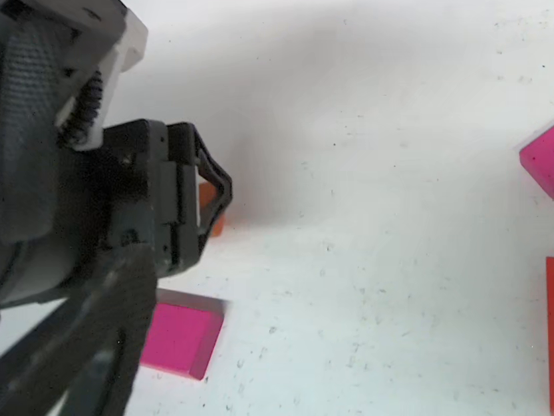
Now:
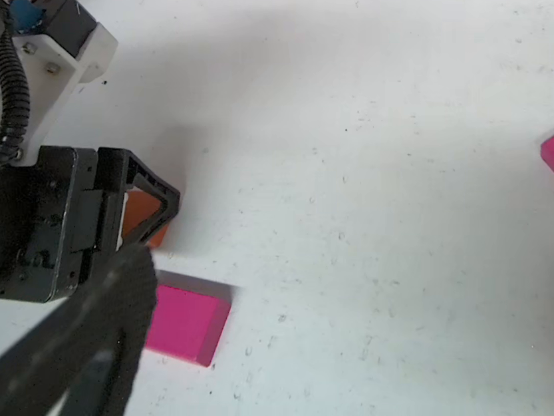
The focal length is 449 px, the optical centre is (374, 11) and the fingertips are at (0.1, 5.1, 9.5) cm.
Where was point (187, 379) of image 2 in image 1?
[181, 392]
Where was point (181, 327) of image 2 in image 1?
[176, 342]
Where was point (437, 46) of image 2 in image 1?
[422, 59]
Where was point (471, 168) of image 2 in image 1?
[454, 176]
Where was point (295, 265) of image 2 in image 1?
[285, 278]
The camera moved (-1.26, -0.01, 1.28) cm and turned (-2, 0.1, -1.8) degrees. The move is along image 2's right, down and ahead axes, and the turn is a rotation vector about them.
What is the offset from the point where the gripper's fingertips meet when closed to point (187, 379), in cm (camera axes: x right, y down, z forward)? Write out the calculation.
Match in image 1: (181, 392)
Lens distortion: small
Corrected for the turn = (181, 392) rotated by (2, -0.1, 1.8) degrees = (174, 360)
Disparity in y = 360 − 379 = -19 px
Pixels from centre = 360 − 11 = 349 px
Depth = (focal length × move down − pixels from centre × move ahead) / disparity = (449 × (-0.01) − 349 × 1.28) / (-19) = (-4.49 − 446.72) / (-19) = -451.21 / (-19) = 23.7 cm
Right of the camera ≈ -9.9 cm
Down from the camera ≈ 18.1 cm
From the fingertips = (right, down, depth) − fingertips = (-9.9, 18.1, 23.7) − (0.1, 5.1, 9.5) = (-10.0, 13.0, 14.2) cm
Between the fingers? no
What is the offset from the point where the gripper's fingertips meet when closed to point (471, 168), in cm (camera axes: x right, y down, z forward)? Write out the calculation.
Match in image 1: (454, 176)
Lens distortion: small
Corrected for the turn = (454, 176) rotated by (2, -0.1, 1.8) degrees = (447, 161)
Disparity in x = 447 − 471 = -24 px
Pixels from centre = 447 − 374 = 73 px
Depth = (focal length × move right − pixels from centre × move ahead) / disparity = (449 × (-1.26) − 73 × 1.28) / (-24) = (-565.74 − 93.44) / (-24) = -659.18 / (-24) = 27.5 cm
Right of the camera ≈ 5.9 cm
Down from the camera ≈ 8.9 cm
From the fingertips = (right, down, depth) − fingertips = (5.9, 8.9, 27.5) − (0.1, 5.1, 9.5) = (5.8, 3.8, 18.0) cm
Between the fingers? no
